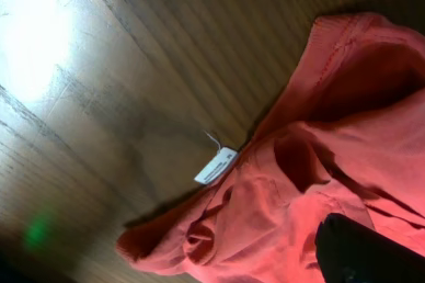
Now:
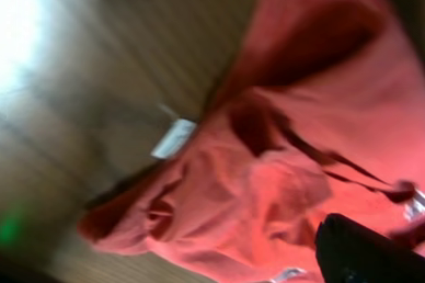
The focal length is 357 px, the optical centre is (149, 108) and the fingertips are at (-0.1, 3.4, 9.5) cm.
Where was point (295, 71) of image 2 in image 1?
[342, 109]
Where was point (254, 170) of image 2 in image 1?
[295, 200]
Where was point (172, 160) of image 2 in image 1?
[214, 186]
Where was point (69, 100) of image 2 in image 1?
[110, 109]
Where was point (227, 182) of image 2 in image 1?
[268, 212]
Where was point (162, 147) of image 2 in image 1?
[205, 173]
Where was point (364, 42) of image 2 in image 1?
[414, 89]
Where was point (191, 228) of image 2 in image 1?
[229, 254]
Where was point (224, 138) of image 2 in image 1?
[267, 170]
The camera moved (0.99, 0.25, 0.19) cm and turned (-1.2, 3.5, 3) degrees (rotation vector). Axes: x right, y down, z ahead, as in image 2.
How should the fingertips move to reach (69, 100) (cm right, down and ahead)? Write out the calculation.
In image 1: (110, 109)
Lens distortion: small
Without the rotation = (110, 109) rotated by (1.2, -3.5, -3) degrees = (88, 104)
Parallax in x = 88 - 69 = 19 px
Pixels from centre = 88 - 149 = -61 px
Depth = (focal length · move right - pixels from centre · move ahead) / parallax = (357 · 0.99 - (-61) · 0.19) / 19 = (353.43 - (-11.59)) / 19 = 365.02 / 19 = 19.2 cm
Right of the camera = (x - centre x) · depth / focal length = (69 - 149) · 19.2 / 357 = -4.3 cm
Down from the camera = (y - centre y) · depth / focal length = (100 - 108) · 19.2 / 357 = -0.4 cm
Offset = (right, down, depth) - fingertips = (-4.3, -0.4, 19.2) - (-0.1, 3.4, 9.5) = (-4.2, -3.8, 9.7) cm
If I closed now, would that point be between the fingertips? no
